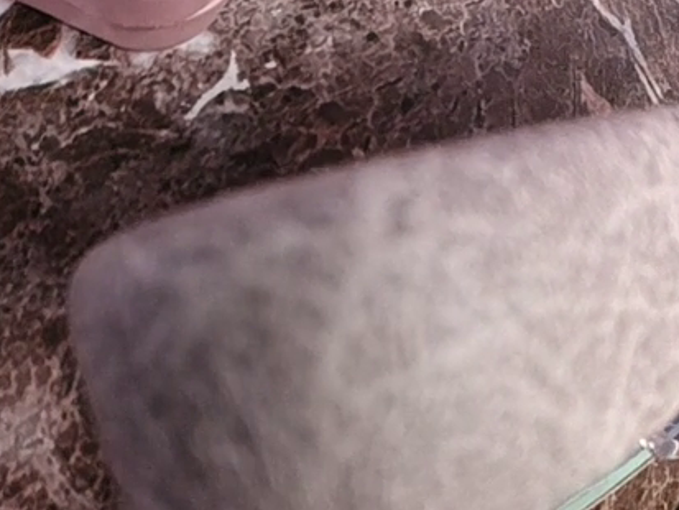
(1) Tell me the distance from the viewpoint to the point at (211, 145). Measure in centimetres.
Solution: Its depth is about 10.4 centimetres.
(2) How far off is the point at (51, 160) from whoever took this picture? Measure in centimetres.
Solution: It's about 9.1 centimetres away.
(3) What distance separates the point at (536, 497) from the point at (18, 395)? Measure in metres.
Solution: The distance is about 0.086 metres.
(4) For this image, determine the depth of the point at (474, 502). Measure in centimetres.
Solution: Depth: 7.3 centimetres.
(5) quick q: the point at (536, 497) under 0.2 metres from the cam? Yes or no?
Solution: Yes.
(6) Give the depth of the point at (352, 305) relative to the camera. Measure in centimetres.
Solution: Close to 7.0 centimetres.
